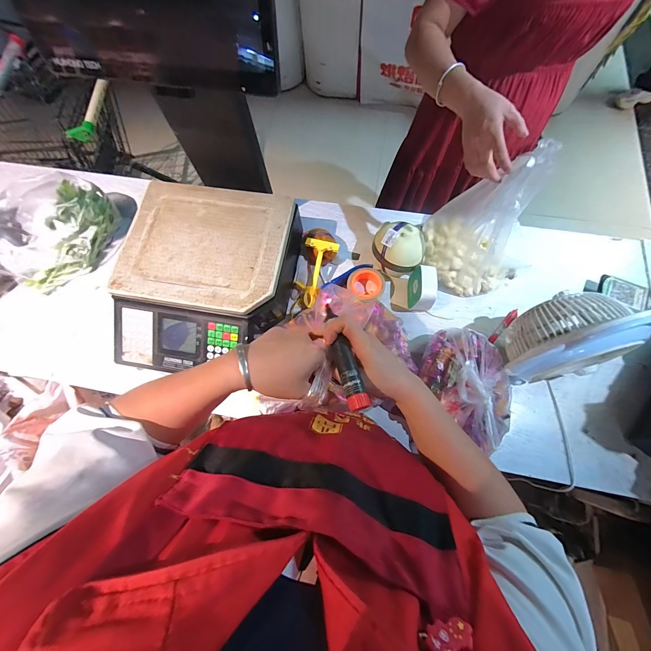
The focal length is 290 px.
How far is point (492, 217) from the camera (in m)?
0.562
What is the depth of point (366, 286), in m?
0.712
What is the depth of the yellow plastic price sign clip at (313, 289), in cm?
73.1
